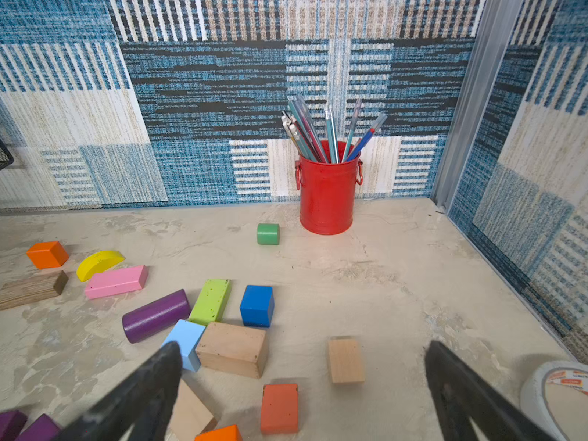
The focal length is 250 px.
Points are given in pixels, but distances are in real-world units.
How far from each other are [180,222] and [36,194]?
0.311 meters

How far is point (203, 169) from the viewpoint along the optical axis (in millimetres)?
491

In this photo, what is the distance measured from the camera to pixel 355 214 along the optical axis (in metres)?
0.443

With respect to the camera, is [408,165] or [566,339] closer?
[566,339]

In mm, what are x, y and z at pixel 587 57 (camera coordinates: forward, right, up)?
(253, 318, 165)

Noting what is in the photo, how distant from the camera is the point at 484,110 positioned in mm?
399

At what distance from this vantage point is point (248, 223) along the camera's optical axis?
43.2 centimetres

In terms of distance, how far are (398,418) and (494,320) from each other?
0.534ft

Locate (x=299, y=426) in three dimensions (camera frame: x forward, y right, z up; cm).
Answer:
(20.6, 0.5, -15.8)

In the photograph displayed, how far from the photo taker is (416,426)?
0.203 m

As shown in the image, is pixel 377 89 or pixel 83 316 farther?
pixel 377 89

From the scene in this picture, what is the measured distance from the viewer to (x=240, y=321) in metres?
0.284

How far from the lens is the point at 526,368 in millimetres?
234

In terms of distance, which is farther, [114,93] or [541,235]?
[114,93]

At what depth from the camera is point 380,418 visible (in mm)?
208

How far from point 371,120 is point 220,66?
269mm

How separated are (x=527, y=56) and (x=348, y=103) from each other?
247 millimetres

